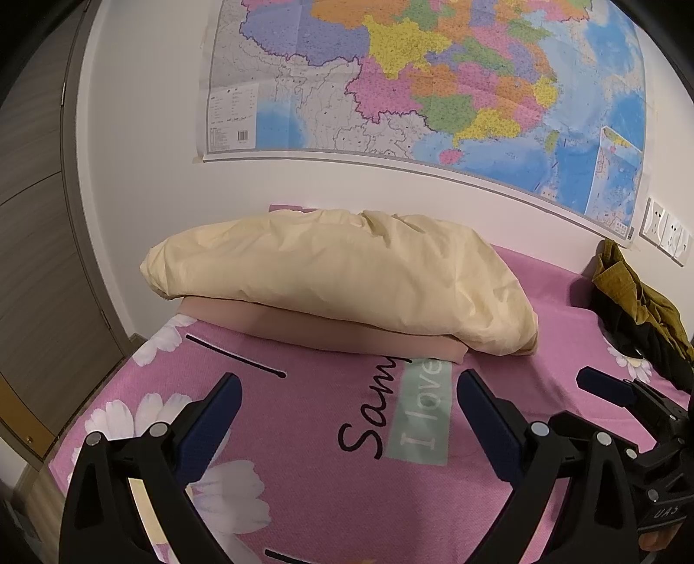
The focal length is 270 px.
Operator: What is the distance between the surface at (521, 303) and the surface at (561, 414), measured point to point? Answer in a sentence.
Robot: In the real scene, the surface at (521, 303) and the surface at (561, 414) are separated by 7.8 in, point to point.
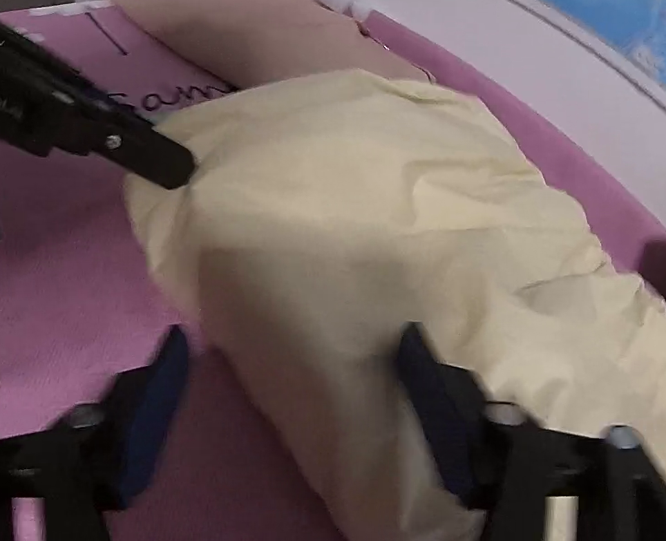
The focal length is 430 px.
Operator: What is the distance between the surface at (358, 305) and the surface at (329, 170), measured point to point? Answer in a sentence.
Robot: In the real scene, the surface at (358, 305) and the surface at (329, 170) are separated by 2.4 in, point to point.
